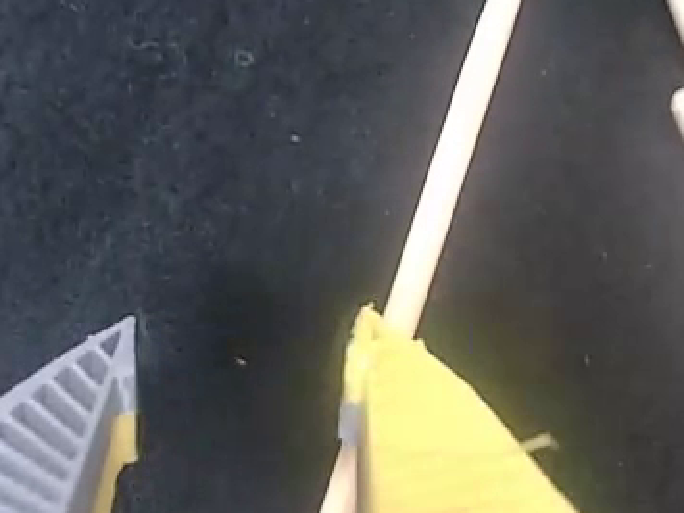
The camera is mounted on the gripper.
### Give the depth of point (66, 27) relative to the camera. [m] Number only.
0.132

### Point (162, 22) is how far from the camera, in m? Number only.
0.135

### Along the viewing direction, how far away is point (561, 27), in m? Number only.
0.148

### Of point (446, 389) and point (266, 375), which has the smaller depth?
point (446, 389)

